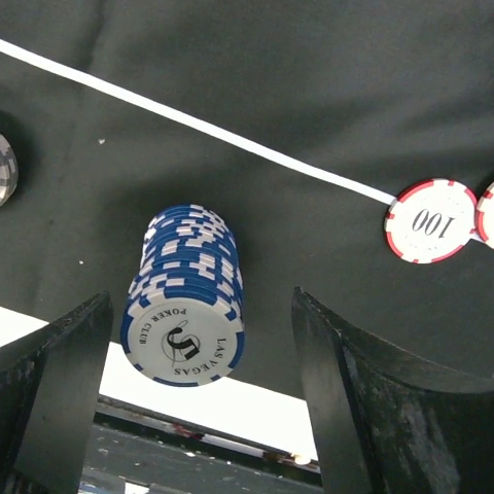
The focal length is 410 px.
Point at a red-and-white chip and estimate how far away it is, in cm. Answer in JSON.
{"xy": [428, 223], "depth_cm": 17.7}
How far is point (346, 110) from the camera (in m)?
0.16
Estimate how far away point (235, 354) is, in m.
0.13
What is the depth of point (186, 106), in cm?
16.0
